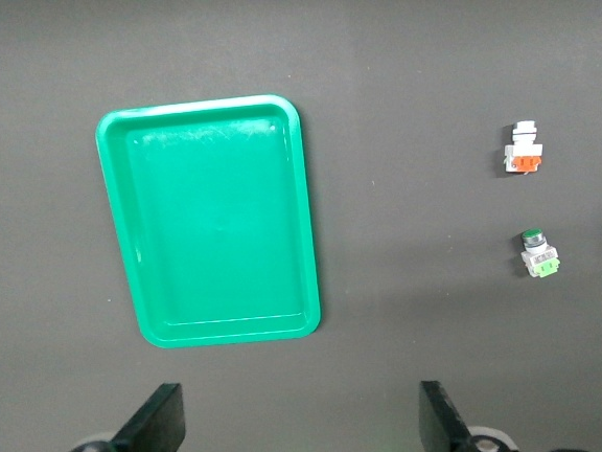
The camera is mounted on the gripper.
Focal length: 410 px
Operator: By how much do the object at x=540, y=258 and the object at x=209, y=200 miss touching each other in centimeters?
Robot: Roughly 28.6 cm
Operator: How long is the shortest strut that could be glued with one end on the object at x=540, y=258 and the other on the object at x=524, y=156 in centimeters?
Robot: Roughly 8.1 cm
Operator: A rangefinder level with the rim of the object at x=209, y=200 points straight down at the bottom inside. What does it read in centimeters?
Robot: Roughly 2.9 cm
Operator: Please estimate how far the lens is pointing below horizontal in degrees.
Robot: Roughly 78°
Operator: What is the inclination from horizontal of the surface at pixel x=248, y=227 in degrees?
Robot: Roughly 0°
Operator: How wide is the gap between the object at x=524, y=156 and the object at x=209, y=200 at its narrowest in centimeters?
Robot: Roughly 26.2 cm
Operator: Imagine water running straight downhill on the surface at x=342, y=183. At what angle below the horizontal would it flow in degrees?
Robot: Roughly 0°
